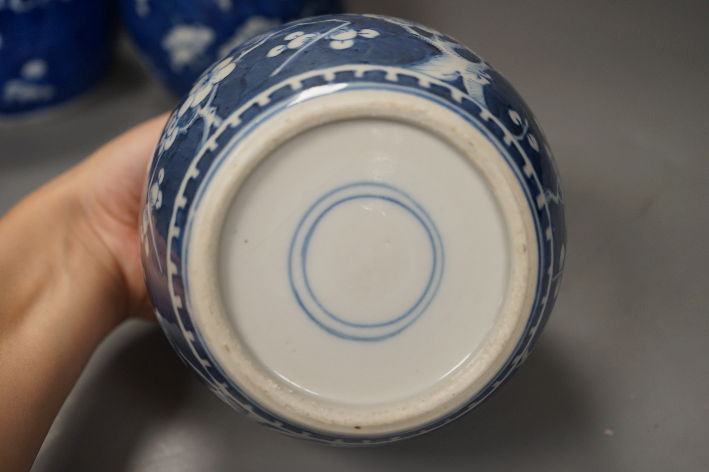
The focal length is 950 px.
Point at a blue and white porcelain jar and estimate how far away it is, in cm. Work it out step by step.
Pixel: (354, 231)
Edge pixels: (336, 18), (371, 443)
Span in pixels = sqrt((371 - 336)**2 + (443 - 18)**2) = 426 px
Actual span ~ 12.5 cm
Depth = focal length * actual span / span in pixels = 950 * 12.5 / 426 = 27.9 cm
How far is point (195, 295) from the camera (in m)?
0.273
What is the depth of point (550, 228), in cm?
28.3
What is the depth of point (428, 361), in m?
0.284
